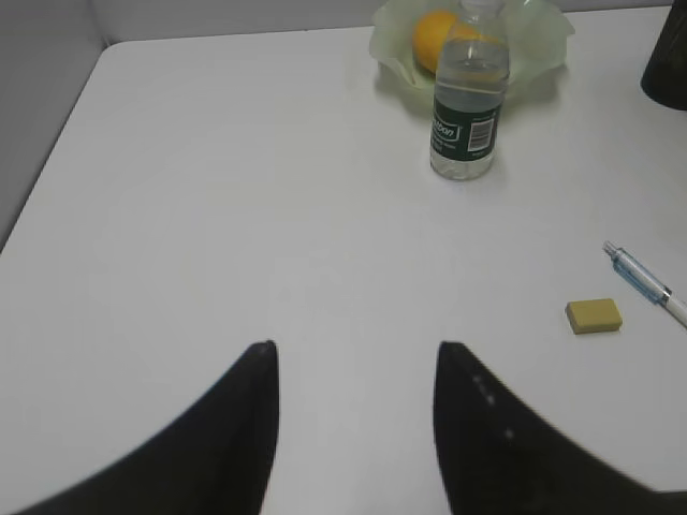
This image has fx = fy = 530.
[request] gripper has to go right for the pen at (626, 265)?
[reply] yes
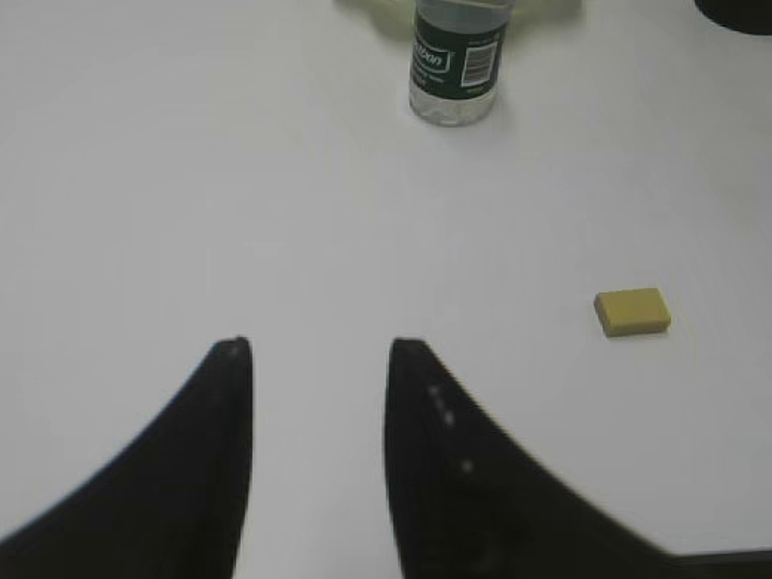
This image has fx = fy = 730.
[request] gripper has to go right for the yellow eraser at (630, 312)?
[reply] yes
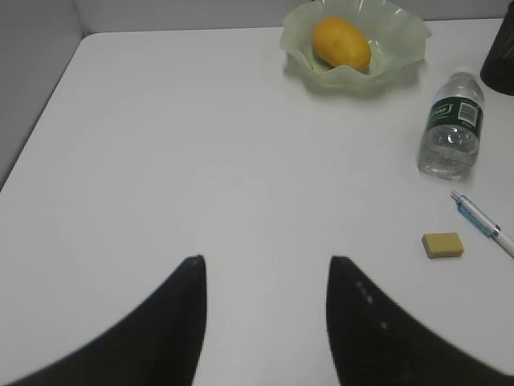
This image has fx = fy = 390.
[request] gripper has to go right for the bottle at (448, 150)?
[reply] yes
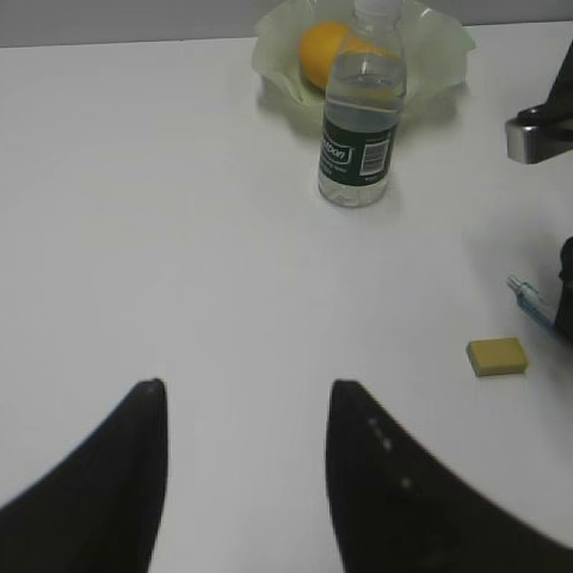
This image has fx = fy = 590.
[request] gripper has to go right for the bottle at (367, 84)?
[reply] yes
